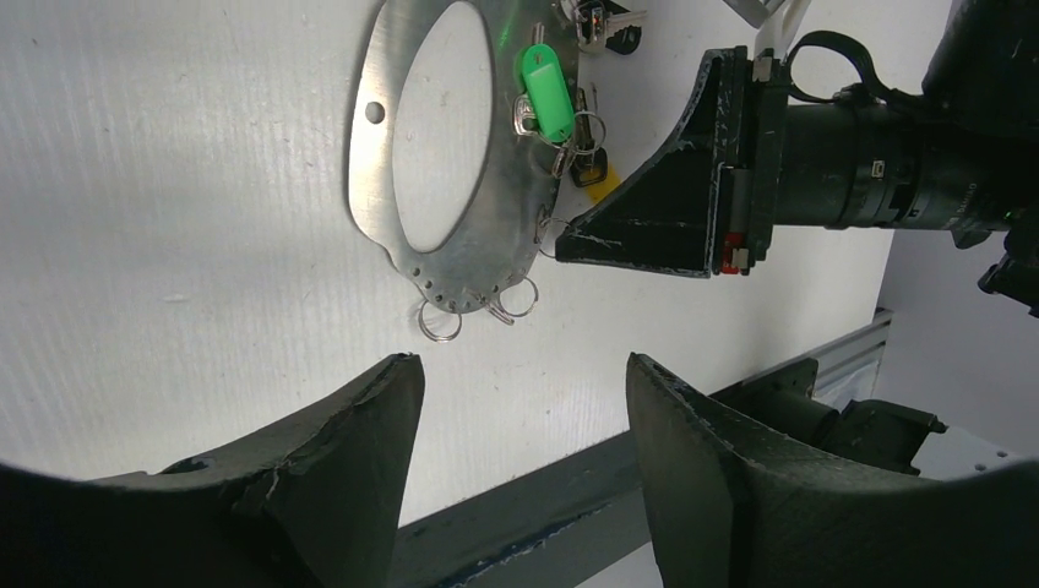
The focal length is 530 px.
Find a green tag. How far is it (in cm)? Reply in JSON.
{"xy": [543, 72], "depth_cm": 26.8}
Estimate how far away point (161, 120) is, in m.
0.189
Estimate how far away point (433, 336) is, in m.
0.279
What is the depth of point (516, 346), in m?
0.316
